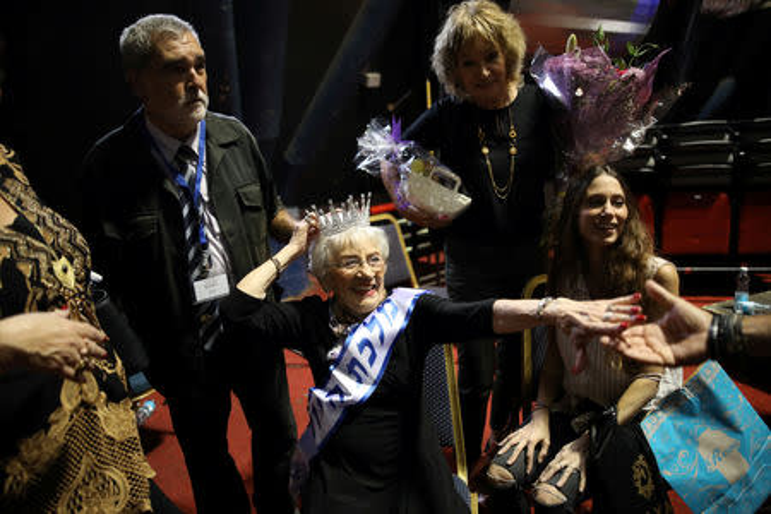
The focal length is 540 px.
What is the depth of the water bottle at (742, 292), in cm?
239.1
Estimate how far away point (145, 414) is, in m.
3.326
